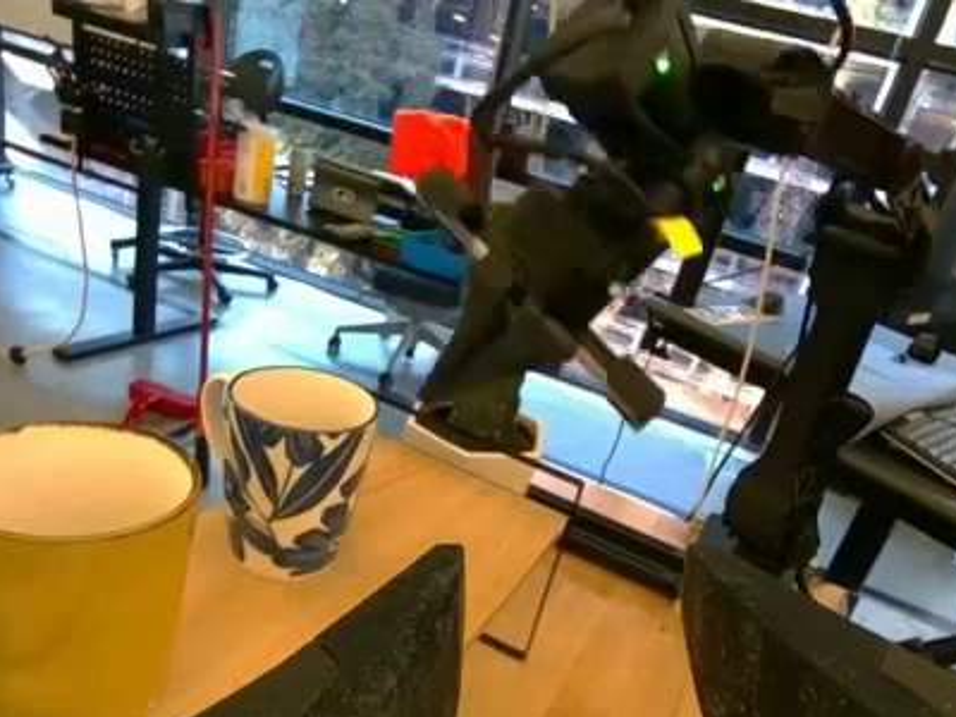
Does a push to the left in the image carry the yellow mug @ (x=58, y=526) toward or away from the patterned mug @ (x=287, y=417)? away from
If the arm must approach the patterned mug @ (x=287, y=417) from the side without crossing over the yellow mug @ (x=58, y=526) in the image, should it come from the right or left? right
